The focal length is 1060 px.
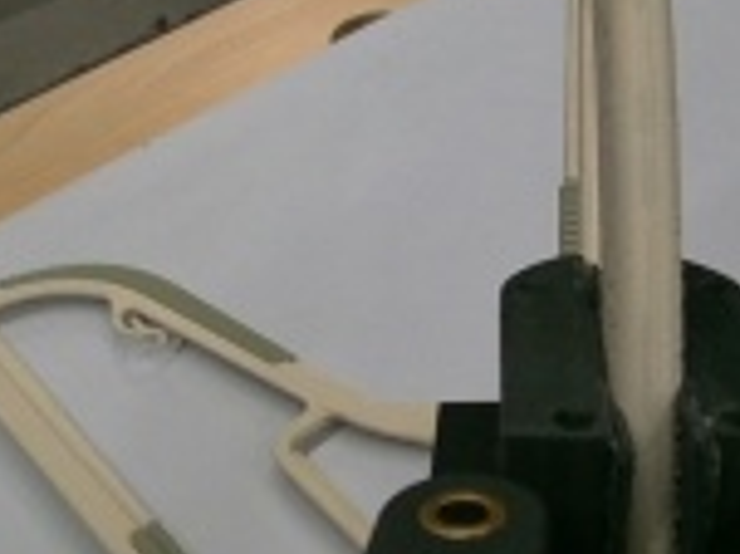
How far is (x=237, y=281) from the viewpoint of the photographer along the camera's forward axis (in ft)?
1.38

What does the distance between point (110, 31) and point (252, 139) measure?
123.9 cm

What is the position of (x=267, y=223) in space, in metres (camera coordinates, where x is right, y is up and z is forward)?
(-0.040, 0.022, 0.441)

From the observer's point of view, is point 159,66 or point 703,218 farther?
point 159,66

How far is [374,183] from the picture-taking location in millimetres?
453

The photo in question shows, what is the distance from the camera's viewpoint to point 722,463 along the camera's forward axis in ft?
0.24

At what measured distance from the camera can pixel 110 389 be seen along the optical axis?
1.276 feet

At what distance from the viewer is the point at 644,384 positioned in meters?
0.08

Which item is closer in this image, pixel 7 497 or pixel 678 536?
pixel 678 536

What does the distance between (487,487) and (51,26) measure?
1.70m

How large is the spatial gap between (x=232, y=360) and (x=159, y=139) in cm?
13.9

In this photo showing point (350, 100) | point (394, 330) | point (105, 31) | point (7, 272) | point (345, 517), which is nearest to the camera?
point (345, 517)

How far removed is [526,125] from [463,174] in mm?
44

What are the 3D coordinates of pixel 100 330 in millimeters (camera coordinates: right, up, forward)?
(-98, -20, 408)

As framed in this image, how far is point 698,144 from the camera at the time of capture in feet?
1.49

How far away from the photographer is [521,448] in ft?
0.25

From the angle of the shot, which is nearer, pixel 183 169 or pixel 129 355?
pixel 129 355

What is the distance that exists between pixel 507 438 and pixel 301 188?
15.00 inches

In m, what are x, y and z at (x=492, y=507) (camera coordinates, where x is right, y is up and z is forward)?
(0.009, -0.016, 0.072)

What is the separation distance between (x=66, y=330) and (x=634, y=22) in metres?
0.36

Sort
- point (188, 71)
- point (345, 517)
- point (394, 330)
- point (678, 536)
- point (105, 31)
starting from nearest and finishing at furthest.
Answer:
point (678, 536)
point (345, 517)
point (394, 330)
point (188, 71)
point (105, 31)

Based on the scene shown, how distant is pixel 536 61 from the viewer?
19.90 inches

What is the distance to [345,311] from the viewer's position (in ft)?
1.33
